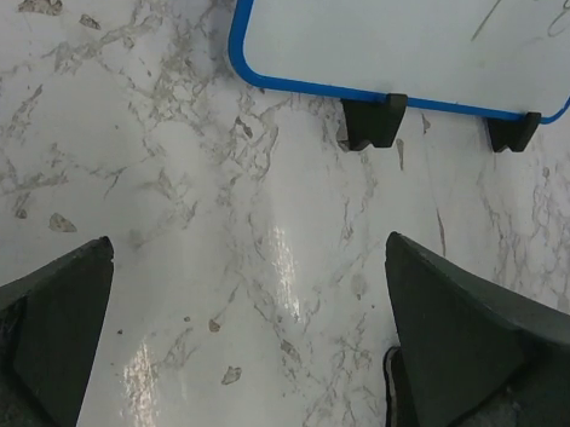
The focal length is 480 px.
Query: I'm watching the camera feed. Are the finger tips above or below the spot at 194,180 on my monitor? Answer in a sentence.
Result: The finger tips appear below the spot at 194,180 in the photo.
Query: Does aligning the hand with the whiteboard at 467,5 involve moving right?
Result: Yes.
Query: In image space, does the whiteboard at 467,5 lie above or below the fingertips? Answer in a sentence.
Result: The whiteboard at 467,5 appears above the fingertips in the photo.
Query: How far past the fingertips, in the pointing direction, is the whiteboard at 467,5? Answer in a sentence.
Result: The approach depth from the fingertips to the whiteboard at 467,5 is about 16.7 centimeters.
